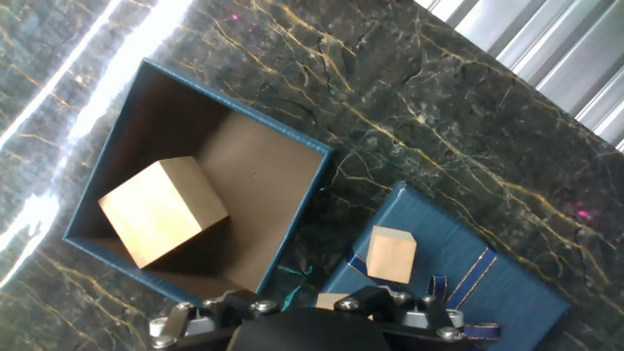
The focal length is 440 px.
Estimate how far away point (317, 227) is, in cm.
37.1
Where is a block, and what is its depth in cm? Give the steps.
Position in the image: (163, 206)
Edge pixels: (118, 234), (207, 179)
Apparent size = √((207 − 118)² + (234 − 179)²) = 105 px
True size ≈ 7.9 cm
Distance = focal length × true size ÷ apparent size = 440 × 7.9 ÷ 105 = 33.1 cm
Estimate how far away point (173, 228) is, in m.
0.320
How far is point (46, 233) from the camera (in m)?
0.396
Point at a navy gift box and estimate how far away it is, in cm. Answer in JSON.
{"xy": [510, 300], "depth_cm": 32.7}
